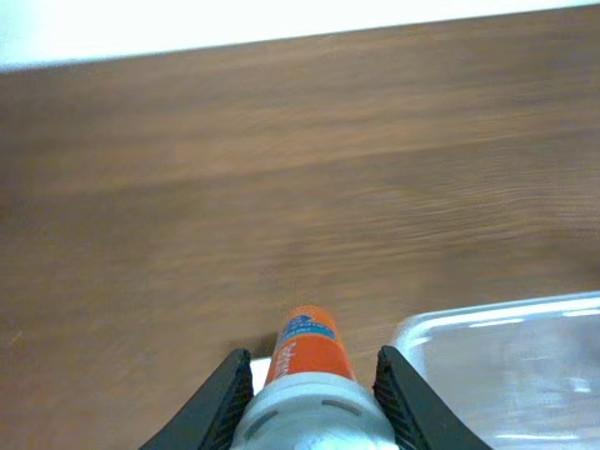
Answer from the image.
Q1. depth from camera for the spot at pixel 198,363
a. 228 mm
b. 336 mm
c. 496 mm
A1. b

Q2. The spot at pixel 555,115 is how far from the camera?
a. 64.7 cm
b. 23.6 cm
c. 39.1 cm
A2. c

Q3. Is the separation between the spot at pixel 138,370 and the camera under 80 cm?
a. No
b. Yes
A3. b

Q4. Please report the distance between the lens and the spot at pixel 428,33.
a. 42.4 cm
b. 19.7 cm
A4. a

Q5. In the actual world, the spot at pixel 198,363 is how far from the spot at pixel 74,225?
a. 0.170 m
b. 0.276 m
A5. a

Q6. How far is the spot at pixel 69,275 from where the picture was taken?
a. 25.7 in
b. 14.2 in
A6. b

